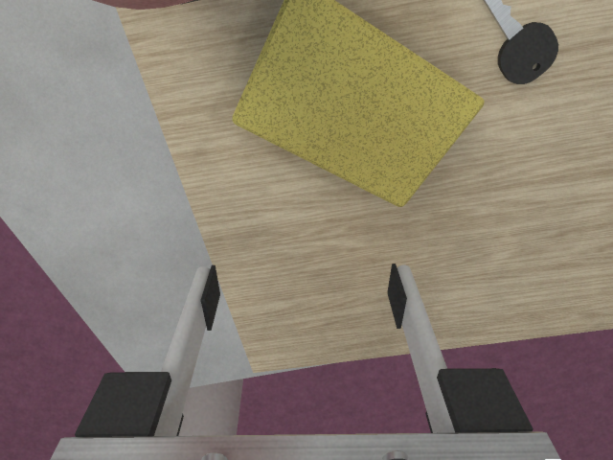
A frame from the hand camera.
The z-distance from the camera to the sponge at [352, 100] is 17.4 centimeters.
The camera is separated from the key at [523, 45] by 19.4 centimeters.
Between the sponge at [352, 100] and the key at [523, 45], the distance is 9.9 centimeters.
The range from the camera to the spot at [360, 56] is 16.4 centimeters.
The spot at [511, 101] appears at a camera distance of 21.3 centimeters.
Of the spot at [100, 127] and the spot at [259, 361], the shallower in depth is the spot at [100, 127].
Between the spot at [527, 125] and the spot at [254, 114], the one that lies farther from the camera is the spot at [527, 125].
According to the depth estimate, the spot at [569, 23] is 19.2 centimeters from the camera.
